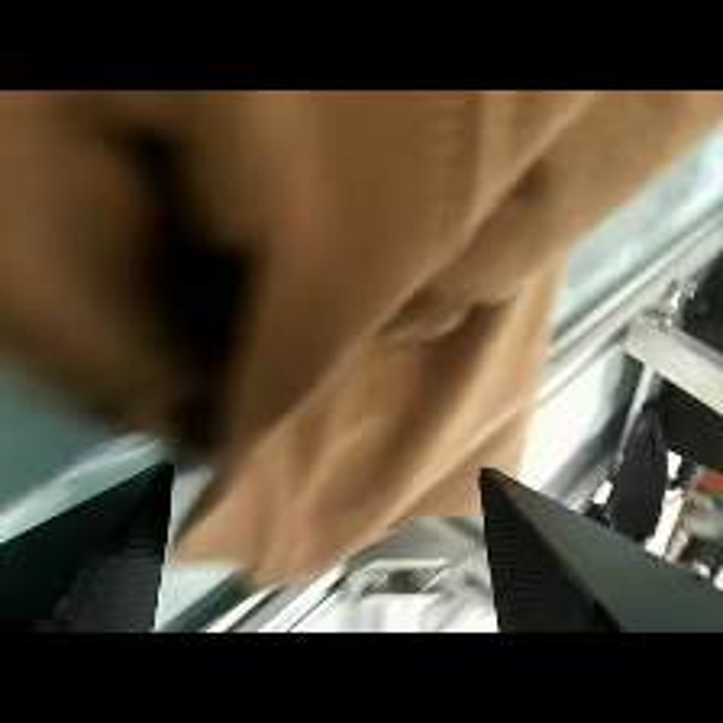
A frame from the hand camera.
I'm wondering how far pixel 614,408 is from pixel 563,308. Answer in m.
=> 0.160
How much farther from the viewer is pixel 363,560 than pixel 82,424, in m?
=> 0.128
Compare the depth of pixel 614,408 and pixel 563,308. Which is farther?
=> pixel 614,408
i need the depth for pixel 69,463
Answer in m.
=> 0.156
